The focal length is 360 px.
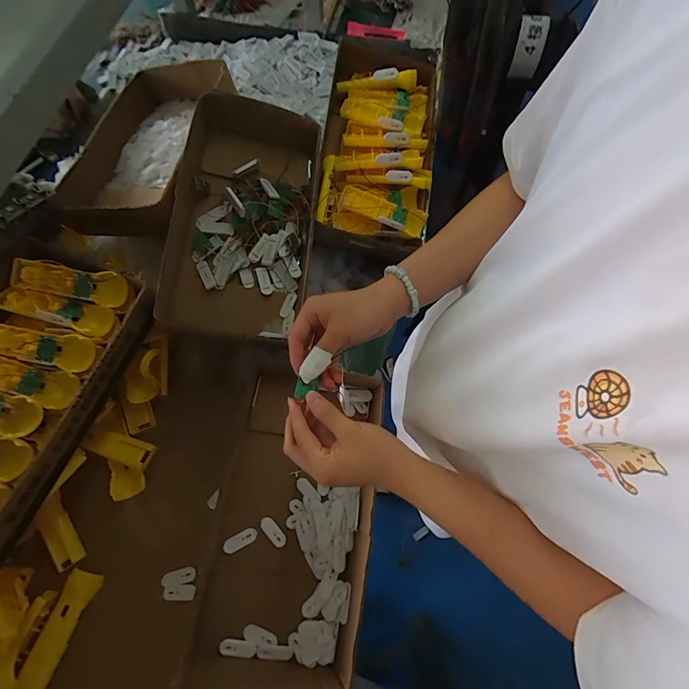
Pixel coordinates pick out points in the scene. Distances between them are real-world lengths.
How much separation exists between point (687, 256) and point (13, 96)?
461 mm

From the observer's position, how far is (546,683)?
104.3 cm

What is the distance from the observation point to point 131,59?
0.99m

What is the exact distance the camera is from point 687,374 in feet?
0.48

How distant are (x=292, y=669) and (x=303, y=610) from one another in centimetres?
6.9

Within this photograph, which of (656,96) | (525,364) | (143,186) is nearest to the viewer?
(656,96)

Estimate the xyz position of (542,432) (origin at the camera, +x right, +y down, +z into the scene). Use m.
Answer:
(0.119, 0.053, 0.220)

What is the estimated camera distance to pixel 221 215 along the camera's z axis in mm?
649

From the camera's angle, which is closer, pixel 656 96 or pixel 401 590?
pixel 656 96

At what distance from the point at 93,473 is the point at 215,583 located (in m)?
0.27

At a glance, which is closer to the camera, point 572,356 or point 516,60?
point 572,356

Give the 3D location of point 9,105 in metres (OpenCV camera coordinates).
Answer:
(-0.271, -0.193, 0.295)

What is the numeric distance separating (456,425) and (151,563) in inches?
22.42

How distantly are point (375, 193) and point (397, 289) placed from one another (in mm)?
402

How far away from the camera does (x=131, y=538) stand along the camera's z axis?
0.59 metres

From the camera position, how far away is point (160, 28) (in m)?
1.12

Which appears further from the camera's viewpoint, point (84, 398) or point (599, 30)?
point (84, 398)

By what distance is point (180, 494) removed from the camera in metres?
0.63

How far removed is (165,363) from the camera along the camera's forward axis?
0.63 metres

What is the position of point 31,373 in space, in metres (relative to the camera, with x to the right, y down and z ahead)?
(-0.432, 0.040, 0.504)

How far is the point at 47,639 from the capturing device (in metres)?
0.51

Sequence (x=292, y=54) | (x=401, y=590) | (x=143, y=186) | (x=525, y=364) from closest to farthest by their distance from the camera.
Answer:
1. (x=525, y=364)
2. (x=143, y=186)
3. (x=292, y=54)
4. (x=401, y=590)

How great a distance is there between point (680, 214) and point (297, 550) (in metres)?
0.59
